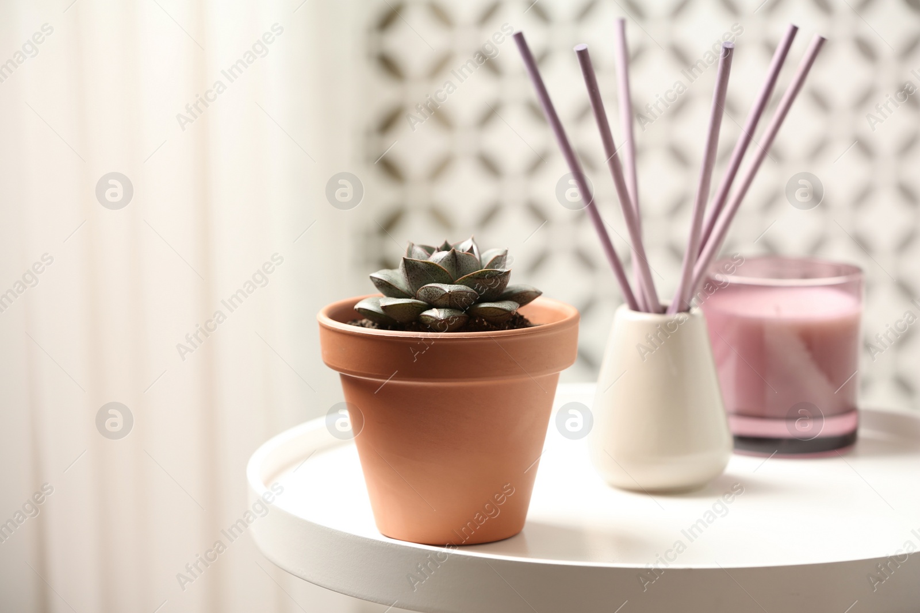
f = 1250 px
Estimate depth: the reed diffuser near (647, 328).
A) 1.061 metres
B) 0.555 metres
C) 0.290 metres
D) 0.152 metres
B

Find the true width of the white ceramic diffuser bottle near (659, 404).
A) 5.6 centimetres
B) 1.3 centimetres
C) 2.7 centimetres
A

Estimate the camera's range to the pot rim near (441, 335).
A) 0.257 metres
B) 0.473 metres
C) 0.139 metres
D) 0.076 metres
B

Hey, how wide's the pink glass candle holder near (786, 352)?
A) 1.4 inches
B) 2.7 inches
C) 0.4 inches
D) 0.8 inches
B

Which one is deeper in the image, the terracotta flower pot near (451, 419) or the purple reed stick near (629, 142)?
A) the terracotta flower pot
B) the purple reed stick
B

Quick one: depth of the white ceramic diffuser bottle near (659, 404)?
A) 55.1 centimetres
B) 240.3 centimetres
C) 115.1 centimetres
A

